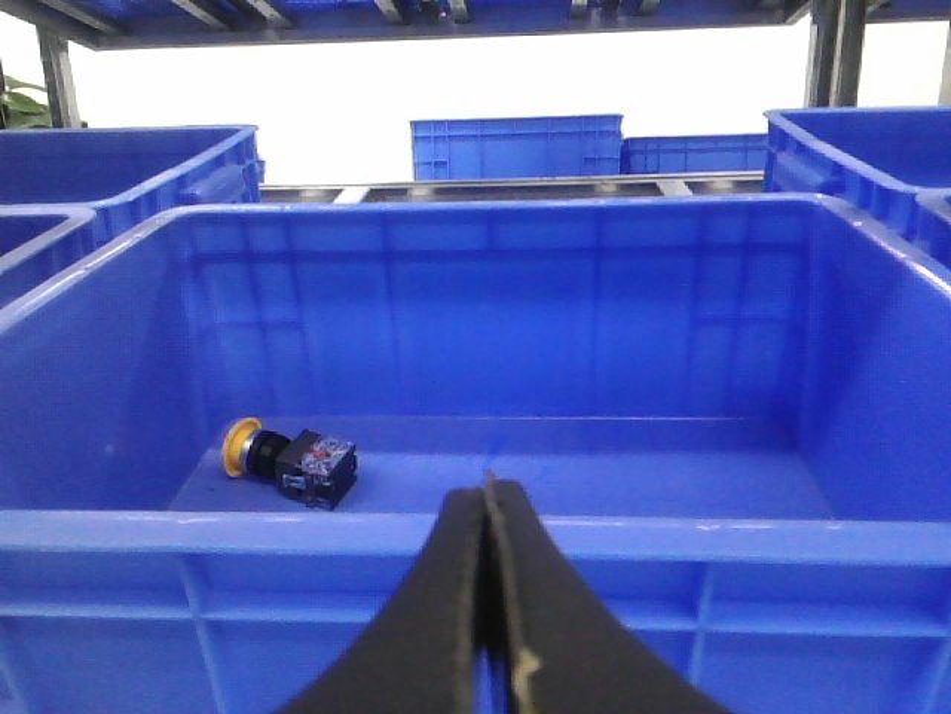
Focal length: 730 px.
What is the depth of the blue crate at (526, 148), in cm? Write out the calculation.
Real span ≈ 42.2 cm
Edge pixels: (414, 151), (620, 144)
Span in pixels = √((620 − 414)² + (151 − 144)²) = 206 px
Distance = focal length × real span ÷ span in pixels = 730 × 42.2 ÷ 206 = 149.5 cm
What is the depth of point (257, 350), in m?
0.518
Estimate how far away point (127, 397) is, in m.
0.410
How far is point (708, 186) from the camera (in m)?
1.091
